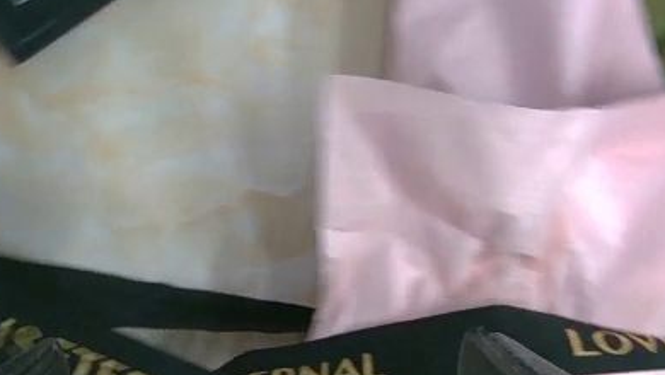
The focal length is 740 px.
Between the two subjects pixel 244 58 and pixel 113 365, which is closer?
pixel 113 365

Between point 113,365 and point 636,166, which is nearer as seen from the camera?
point 113,365

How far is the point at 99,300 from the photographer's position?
253mm

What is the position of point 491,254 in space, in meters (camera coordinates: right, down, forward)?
(0.047, 0.020, 0.222)

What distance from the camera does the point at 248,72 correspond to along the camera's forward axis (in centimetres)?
29.3

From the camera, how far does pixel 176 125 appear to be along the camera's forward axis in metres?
0.277

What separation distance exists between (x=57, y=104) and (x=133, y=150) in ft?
0.102

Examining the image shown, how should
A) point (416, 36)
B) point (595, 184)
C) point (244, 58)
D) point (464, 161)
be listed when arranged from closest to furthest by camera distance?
point (464, 161)
point (595, 184)
point (416, 36)
point (244, 58)

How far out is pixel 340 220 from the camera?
228 mm

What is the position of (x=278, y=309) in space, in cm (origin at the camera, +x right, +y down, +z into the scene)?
(-2.1, 4.7, 28.2)

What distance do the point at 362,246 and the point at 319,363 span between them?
0.039 metres

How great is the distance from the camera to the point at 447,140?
0.207 meters

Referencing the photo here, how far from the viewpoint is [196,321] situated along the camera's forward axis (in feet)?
0.876

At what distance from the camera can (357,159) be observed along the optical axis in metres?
0.220

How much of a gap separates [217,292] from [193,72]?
0.084 m

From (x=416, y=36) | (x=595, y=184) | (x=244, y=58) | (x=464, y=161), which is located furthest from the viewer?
(x=244, y=58)

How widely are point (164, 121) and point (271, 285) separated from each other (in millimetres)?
75

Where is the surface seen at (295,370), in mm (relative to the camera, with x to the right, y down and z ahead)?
(-11, 56, 220)

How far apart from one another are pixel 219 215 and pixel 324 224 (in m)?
0.065

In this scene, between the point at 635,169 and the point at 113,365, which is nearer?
the point at 113,365

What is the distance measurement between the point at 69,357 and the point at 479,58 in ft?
0.530

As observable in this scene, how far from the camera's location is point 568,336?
22.0 cm

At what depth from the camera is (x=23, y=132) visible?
25.2 cm
